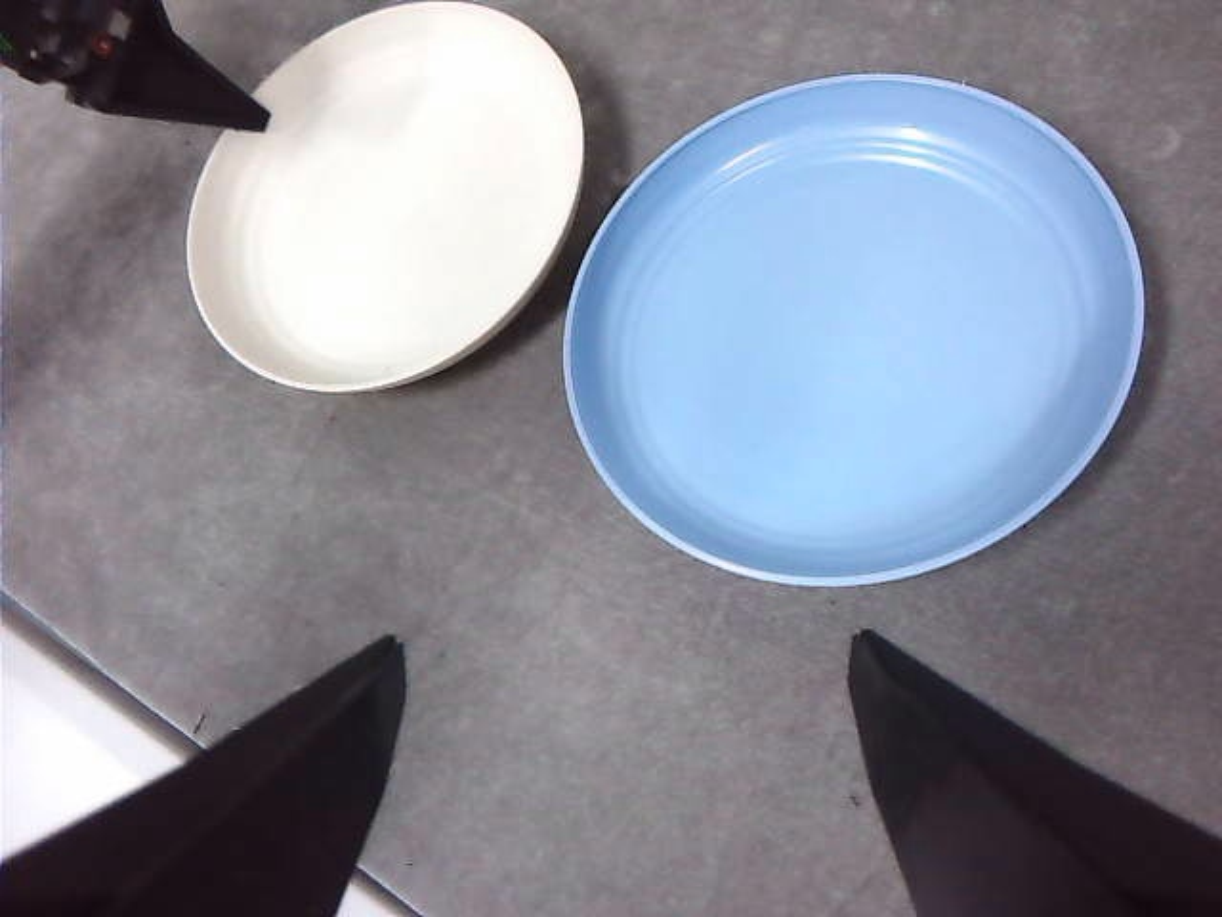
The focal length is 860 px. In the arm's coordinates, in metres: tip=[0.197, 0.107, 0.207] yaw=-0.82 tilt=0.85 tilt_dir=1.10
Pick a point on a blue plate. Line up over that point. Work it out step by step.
Blue plate: at (856, 325)
Where the gripper would land: (829, 763)
Error right in the image: about 0.024 m
Error up in the image: about 0.154 m
Image right, in the arm's axes = (cos(yaw), sin(yaw)) = (cos(-0.82), sin(-0.82)) = (0.682, -0.731)
Image up, in the arm's axes = (-sin(yaw), cos(yaw)) = (0.731, 0.682)
Move = error right * image right + error up * image up = 0.024 * (0.682, -0.731) + 0.154 * (0.731, 0.682) = (0.129, 0.087) m
Target = tip + move = (0.197, 0.107) + (0.129, 0.087) = (0.326, 0.194) m
Length of the move = sqrt(0.129^2 + 0.087^2) = 0.156 m
Already lined up (within 0.02 m)? 0.156 >= 0.02, so no
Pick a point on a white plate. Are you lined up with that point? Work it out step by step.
White plate: at (380, 191)
Where the gripper would land: (829, 763)
Error right in the image: about -0.191 m
Error up in the image: about 0.264 m
Image right, in the arm's axes = (cos(yaw), sin(yaw)) = (cos(-0.82), sin(-0.82)) = (0.682, -0.731)
Image up, in the arm's axes = (-sin(yaw), cos(yaw)) = (0.731, 0.682)
Move = error right * image right + error up * image up = -0.191 * (0.682, -0.731) + 0.264 * (0.731, 0.682) = (0.063, 0.320) m
Target = tip + move = (0.197, 0.107) + (0.063, 0.320) = (0.260, 0.427) m
Length of the move = sqrt(0.063^2 + 0.320^2) = 0.326 m
Lined up (within 0.02 m)? 0.326 >= 0.02, so no
